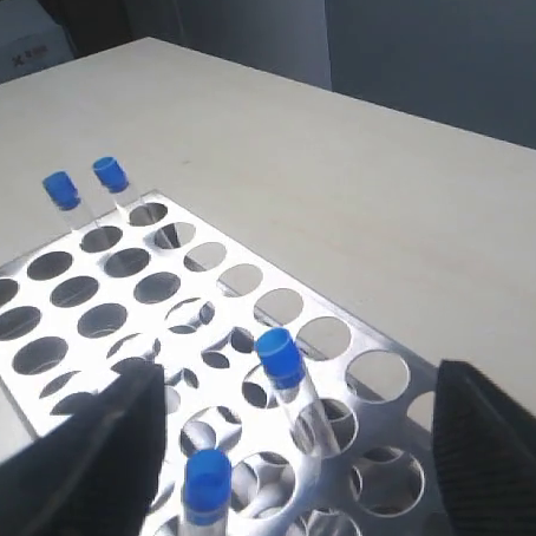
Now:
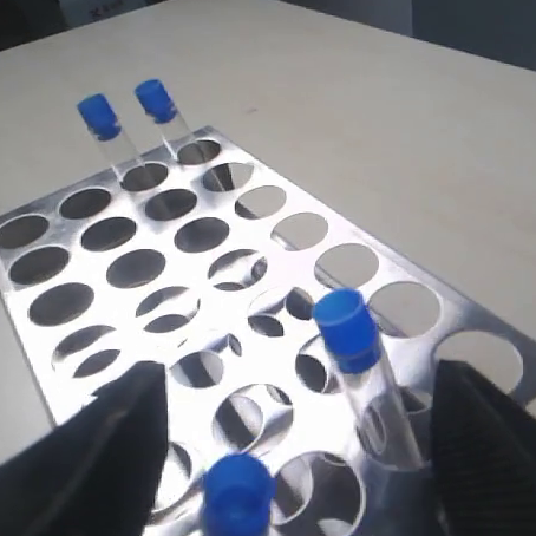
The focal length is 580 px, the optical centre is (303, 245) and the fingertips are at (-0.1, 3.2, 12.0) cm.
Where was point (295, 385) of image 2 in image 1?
[243, 404]
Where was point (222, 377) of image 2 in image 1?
[179, 406]
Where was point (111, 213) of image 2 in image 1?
[75, 272]
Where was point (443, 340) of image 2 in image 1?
[354, 360]
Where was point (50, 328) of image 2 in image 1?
[32, 376]
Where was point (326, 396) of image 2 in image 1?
[268, 410]
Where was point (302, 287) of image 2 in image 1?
[242, 326]
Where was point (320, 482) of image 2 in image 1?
[264, 481]
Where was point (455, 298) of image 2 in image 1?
[362, 327]
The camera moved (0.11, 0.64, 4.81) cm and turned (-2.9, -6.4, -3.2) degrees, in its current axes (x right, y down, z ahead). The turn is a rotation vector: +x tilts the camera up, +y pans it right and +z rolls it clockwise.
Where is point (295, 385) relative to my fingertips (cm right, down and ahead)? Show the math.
Same point in image 1: (243, 404)
Lens distortion: small
With the camera's turn undone = (243, 404) rotated by (2.9, 6.4, 3.2) degrees = (301, 370)
Disparity in y = 370 − 385 = -15 px
Pixels from centre = 370 − 245 = 125 px
Depth = (focal length × move down − pixels from centre × move ahead) / disparity = (580 × 0.64 − 125 × 4.81) / (-15) = (371.2 − 601.25) / (-15) = -230.05 / (-15) = 15.3 cm
Right of the camera = (x − centre x) × depth / focal length = (295 − 303) × 15.3 / 580 = -0.2 cm
Down from the camera = (y − centre y) × depth / focal length = (385 − 245) × 15.3 / 580 = 3.7 cm
From the fingertips = (right, down, depth) − fingertips = (-0.2, 3.7, 15.3) − (-0.1, 3.2, 12.0) = (-0.1, 0.5, 3.3) cm
If I closed now, would that point be between the fingertips? no
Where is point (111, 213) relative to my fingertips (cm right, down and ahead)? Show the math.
Same point in image 1: (75, 272)
Lens distortion: small
With the camera's turn undone = (75, 272) rotated by (2.9, 6.4, 3.2) degrees = (147, 232)
Disparity in x = 147 − 111 = 36 px
Pixels from centre = 147 − 303 = -156 px
Depth = (focal length × move right − pixels from centre × move ahead) / disparity = (580 × 0.11 − (-156) × 4.81) / 36 = (63.8 − (-750.36)) / 36 = 814.16 / 36 = 22.6 cm
Right of the camera = (x − centre x) × depth / focal length = (111 − 303) × 22.6 / 580 = -7.5 cm
Down from the camera = (y − centre y) × depth / focal length = (213 − 245) × 22.6 / 580 = -1.2 cm
From the fingertips = (right, down, depth) − fingertips = (-7.5, -1.2, 22.6) − (-0.1, 3.2, 12.0) = (-7.4, -4.4, 10.6) cm
If I closed now, would that point be between the fingertips? no
